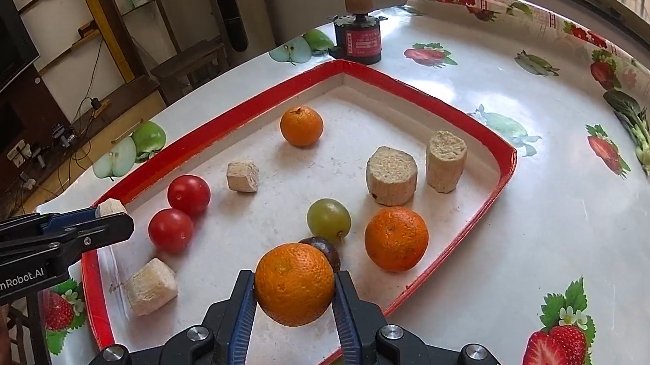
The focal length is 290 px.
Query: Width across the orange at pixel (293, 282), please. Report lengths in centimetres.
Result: Best guess: 3.1 centimetres.
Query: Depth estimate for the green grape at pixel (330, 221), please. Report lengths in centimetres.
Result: Approximately 16.4 centimetres.
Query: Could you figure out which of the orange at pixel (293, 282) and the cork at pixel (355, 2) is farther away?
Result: It's the cork.
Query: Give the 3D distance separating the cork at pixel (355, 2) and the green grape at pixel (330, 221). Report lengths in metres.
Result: Looks like 0.262 metres.
